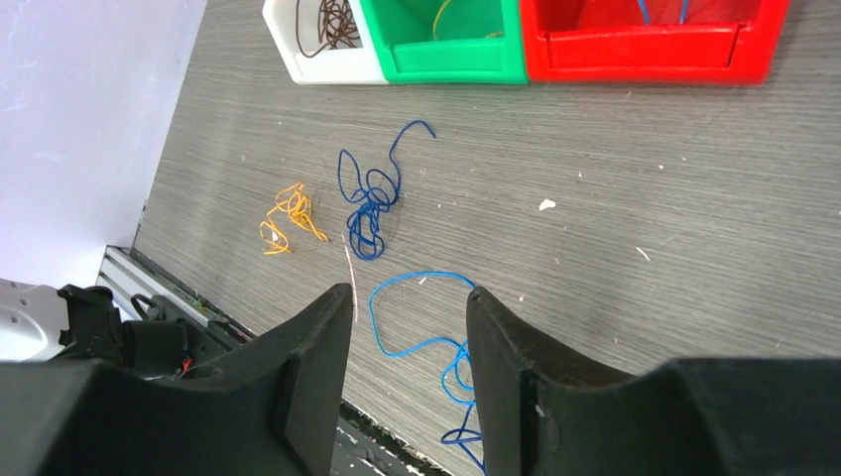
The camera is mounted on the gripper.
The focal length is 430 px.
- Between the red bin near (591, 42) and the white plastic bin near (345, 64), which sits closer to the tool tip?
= red bin
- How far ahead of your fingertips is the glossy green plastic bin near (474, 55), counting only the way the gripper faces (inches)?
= 7.6
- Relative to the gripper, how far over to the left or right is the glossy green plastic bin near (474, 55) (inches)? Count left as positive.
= -1.7
